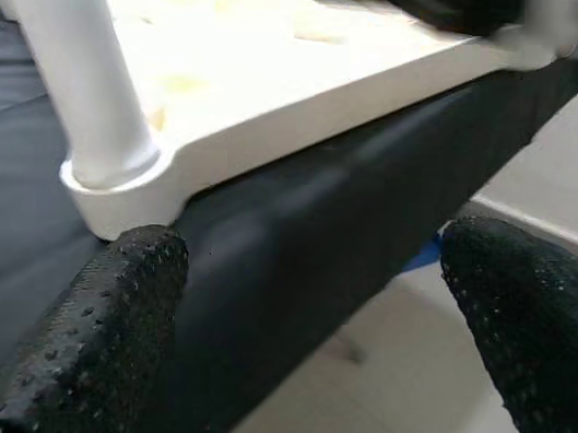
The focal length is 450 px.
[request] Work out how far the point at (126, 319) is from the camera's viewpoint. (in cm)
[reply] 6.8 cm
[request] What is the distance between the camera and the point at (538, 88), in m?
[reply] 0.419 m
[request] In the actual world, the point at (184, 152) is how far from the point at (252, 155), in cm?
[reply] 4.5 cm
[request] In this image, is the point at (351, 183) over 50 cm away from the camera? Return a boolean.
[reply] false
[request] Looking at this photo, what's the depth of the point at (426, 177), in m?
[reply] 0.327 m
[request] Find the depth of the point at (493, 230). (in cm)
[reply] 8.9 cm
